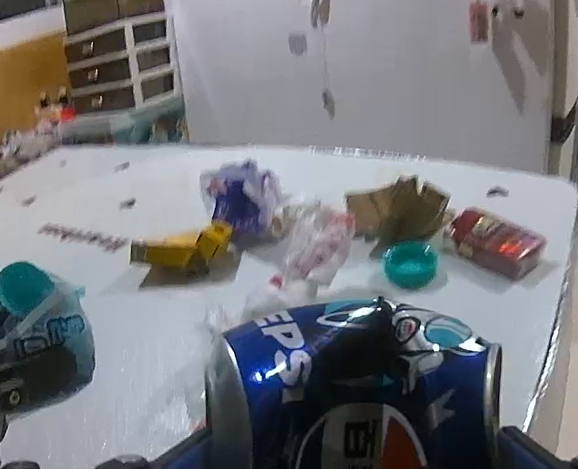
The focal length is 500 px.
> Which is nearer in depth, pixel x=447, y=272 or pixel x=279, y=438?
pixel x=279, y=438
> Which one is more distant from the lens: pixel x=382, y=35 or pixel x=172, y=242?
pixel x=382, y=35
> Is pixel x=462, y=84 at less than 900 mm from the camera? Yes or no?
no
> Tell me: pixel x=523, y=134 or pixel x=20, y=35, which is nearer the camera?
pixel x=523, y=134
